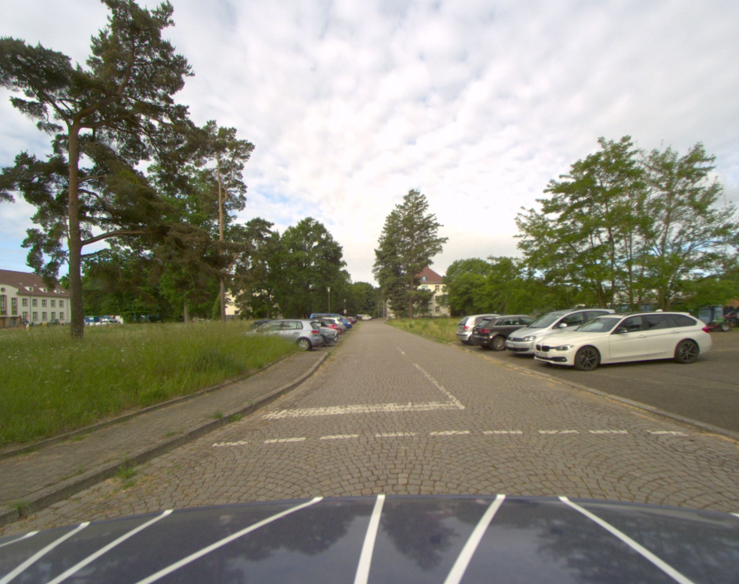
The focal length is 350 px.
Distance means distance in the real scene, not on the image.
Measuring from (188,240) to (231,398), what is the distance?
10260 millimetres

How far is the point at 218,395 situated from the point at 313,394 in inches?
78.2

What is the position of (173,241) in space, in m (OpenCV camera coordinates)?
(-8.09, -2.02, 15.17)

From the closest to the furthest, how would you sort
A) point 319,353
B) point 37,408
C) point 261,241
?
point 37,408 → point 319,353 → point 261,241

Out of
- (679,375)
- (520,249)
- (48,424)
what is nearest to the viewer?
(48,424)

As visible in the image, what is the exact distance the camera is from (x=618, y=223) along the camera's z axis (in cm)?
1699

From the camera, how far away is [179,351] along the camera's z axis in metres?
8.25

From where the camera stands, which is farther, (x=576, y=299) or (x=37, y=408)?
(x=576, y=299)

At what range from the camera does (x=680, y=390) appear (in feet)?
22.8

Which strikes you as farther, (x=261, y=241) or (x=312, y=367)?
(x=261, y=241)

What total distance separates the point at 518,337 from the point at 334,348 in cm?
975

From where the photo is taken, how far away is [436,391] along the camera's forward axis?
24.6ft

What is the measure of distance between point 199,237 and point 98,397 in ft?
38.4

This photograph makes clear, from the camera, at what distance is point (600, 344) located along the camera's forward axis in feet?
29.1

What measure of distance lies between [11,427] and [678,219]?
24338 millimetres

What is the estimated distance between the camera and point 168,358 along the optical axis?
8.17 m

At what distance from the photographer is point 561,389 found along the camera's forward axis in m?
7.99

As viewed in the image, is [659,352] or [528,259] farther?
[528,259]

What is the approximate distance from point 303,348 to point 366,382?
24.4 feet

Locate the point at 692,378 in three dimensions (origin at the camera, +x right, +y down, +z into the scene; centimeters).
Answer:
(757, 202, 789)

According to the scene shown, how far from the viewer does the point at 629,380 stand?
809 cm

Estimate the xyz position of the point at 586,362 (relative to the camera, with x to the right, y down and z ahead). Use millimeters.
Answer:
(5612, 1839, 8842)

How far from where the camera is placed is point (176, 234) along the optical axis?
16.5 m
